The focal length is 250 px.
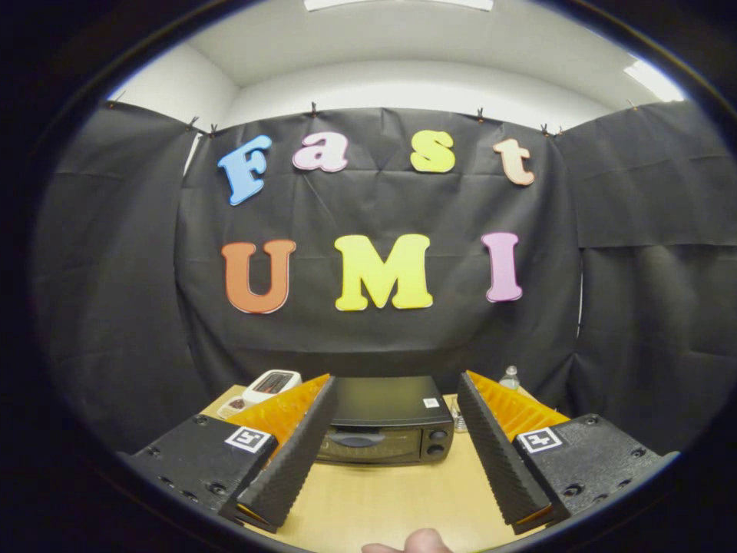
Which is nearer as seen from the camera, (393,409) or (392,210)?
(393,409)

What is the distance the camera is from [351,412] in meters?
0.449

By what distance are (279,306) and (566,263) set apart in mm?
1278

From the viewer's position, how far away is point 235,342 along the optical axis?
0.861 m

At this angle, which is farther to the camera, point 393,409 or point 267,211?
point 267,211

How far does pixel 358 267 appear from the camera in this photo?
2.977 feet

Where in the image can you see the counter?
[394, 500]

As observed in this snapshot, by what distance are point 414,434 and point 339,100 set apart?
63.47 inches

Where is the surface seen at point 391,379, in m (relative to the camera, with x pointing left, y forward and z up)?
(-0.057, 0.626, -0.324)

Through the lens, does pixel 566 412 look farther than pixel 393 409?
Yes

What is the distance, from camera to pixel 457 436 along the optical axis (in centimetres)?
52.5

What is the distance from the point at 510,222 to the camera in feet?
2.989

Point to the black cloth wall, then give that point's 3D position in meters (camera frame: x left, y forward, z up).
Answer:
(378,338), at (-0.034, 0.878, -0.258)

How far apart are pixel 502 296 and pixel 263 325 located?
943mm

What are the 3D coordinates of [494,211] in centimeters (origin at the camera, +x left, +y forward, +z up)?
(-53.3, 92.9, 32.6)

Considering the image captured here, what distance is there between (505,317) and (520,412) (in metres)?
0.947

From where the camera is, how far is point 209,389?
0.826 meters

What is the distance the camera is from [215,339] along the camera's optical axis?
2.812ft

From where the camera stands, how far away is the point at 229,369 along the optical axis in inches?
33.45
